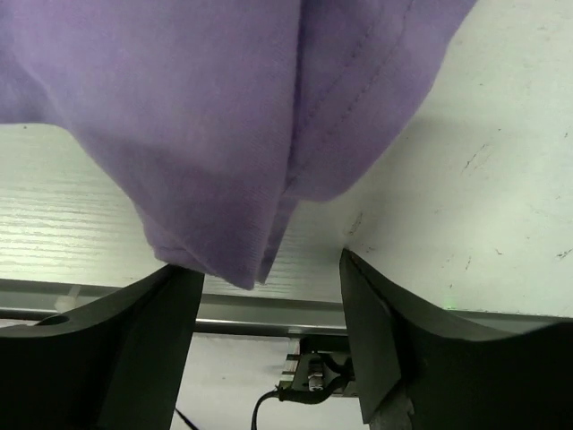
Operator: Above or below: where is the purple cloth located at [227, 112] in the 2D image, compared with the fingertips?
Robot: above
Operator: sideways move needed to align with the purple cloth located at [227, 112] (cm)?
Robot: left 0.8
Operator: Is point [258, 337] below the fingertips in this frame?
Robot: yes
